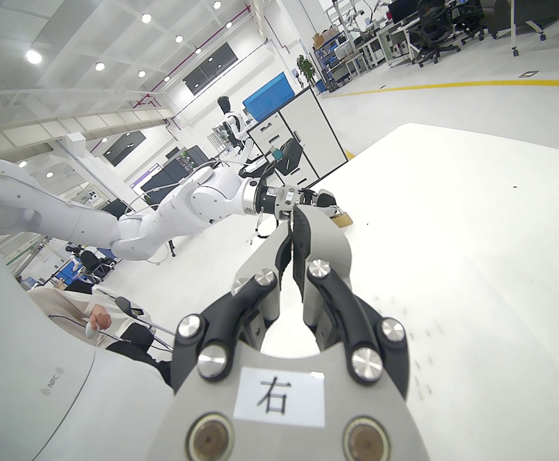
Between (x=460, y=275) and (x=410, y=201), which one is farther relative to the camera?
(x=410, y=201)

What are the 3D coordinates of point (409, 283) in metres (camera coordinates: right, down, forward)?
(0.170, 0.090, 0.278)

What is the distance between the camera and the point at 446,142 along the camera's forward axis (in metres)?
0.448

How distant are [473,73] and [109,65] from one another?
21.922 feet

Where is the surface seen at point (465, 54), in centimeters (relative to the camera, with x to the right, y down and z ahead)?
(263.0, -236.0, 280.8)

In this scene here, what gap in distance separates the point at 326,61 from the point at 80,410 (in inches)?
279.55

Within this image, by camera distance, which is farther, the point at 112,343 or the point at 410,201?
the point at 112,343

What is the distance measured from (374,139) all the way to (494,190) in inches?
101.13

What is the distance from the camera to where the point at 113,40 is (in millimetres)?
3720

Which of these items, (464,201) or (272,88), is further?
(272,88)

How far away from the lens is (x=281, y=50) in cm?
617.8

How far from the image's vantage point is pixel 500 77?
1844 mm

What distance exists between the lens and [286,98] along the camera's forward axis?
234.4 cm

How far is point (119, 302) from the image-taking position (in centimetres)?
123.9

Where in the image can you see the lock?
[342, 219]

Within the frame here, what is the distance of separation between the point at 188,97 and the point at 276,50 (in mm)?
3092

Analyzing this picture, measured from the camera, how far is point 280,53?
6.200 meters

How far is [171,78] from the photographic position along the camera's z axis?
20.029ft
